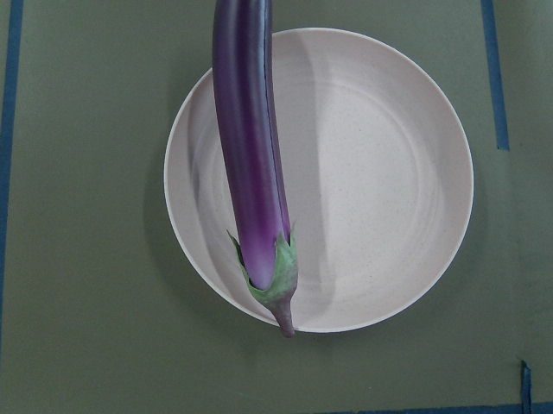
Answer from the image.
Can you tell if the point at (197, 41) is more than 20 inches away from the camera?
no
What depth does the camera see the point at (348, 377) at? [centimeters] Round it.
The point at (348, 377) sits about 30 centimeters away.
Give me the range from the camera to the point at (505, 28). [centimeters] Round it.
35 centimeters.
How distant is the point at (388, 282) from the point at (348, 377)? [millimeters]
Just about 78 millimeters.
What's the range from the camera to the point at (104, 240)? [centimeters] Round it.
I'd say 31 centimeters.
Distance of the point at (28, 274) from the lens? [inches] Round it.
I'd say 12 inches.
